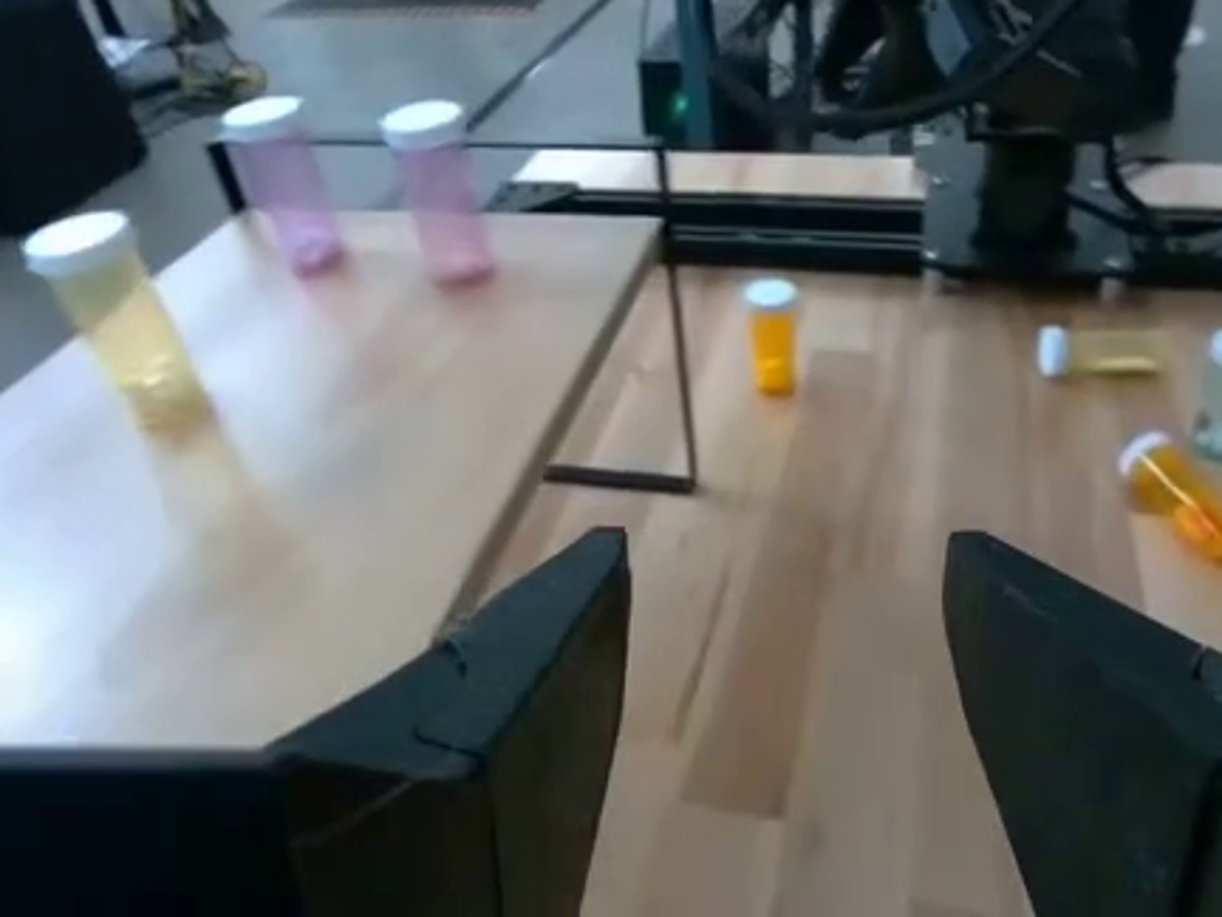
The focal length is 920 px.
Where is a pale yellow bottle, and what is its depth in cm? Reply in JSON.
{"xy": [83, 250], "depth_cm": 25.1}
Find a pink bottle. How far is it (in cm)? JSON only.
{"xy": [422, 125], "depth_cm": 30.5}
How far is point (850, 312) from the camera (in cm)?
56.6
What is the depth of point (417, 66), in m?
3.53
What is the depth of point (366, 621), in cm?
21.4
